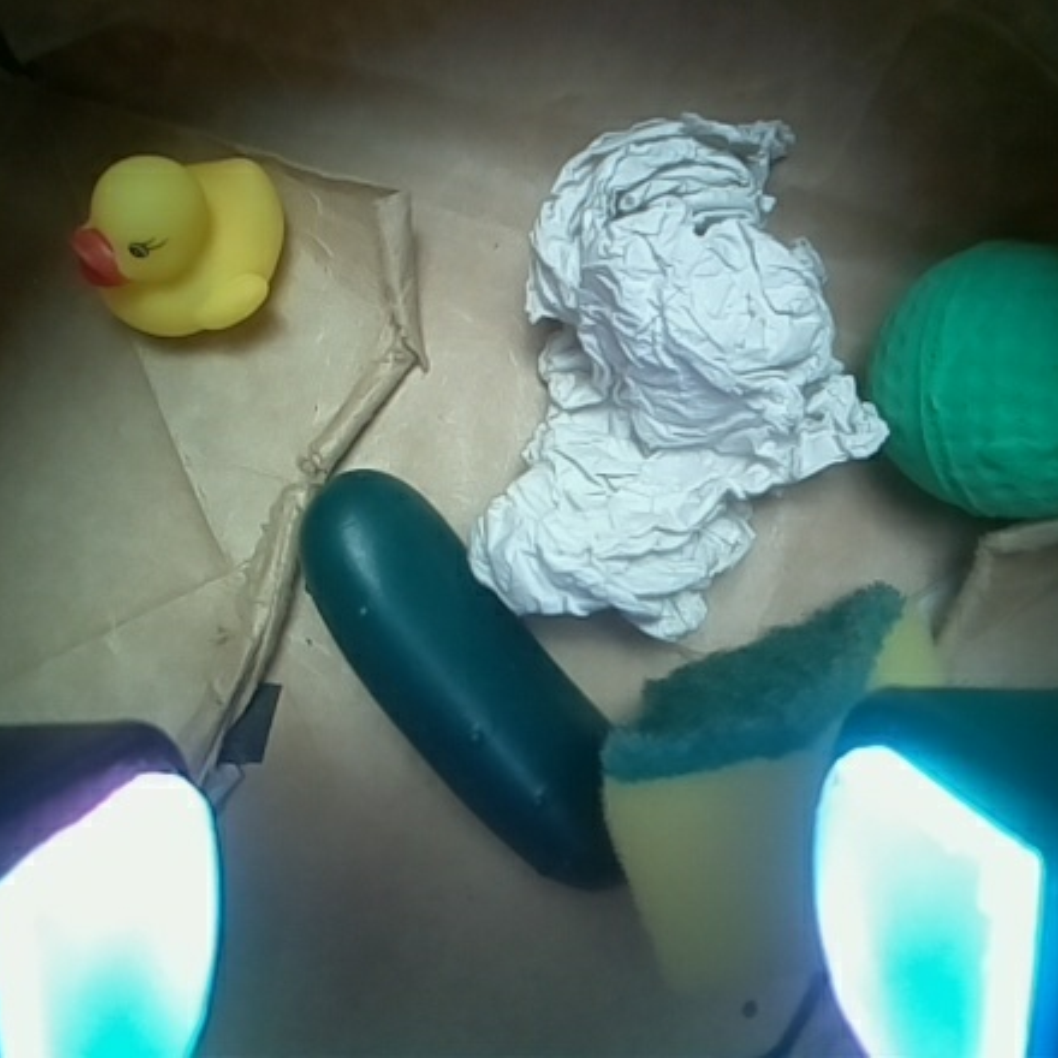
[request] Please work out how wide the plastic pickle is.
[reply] 2.4 centimetres.
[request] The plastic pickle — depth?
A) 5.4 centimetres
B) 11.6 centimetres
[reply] B
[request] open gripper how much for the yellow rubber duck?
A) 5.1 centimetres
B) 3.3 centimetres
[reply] B
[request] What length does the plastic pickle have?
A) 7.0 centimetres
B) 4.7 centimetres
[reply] A
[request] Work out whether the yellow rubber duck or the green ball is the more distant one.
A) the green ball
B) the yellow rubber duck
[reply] B
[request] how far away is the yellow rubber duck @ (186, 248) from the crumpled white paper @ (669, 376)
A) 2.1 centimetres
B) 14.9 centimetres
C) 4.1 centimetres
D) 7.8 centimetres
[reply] D
